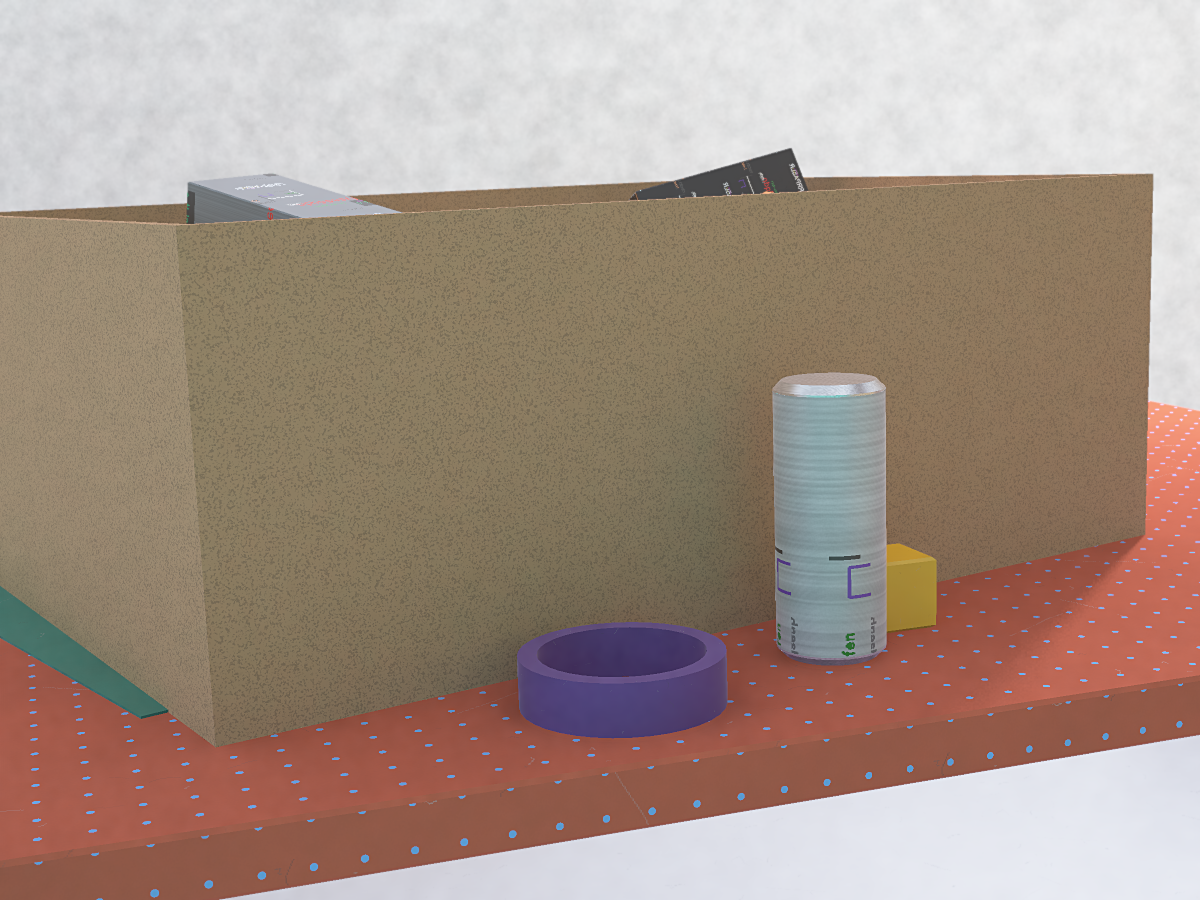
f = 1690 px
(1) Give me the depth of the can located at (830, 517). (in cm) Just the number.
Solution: 78.4
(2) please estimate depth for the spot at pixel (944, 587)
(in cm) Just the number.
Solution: 93.4
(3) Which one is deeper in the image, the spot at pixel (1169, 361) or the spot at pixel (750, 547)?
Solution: spot at pixel (1169, 361)
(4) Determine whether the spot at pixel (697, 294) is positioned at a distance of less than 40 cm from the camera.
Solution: No
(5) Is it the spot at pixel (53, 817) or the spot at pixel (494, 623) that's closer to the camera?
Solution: spot at pixel (53, 817)
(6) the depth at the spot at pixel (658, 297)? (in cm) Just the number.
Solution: 81.5
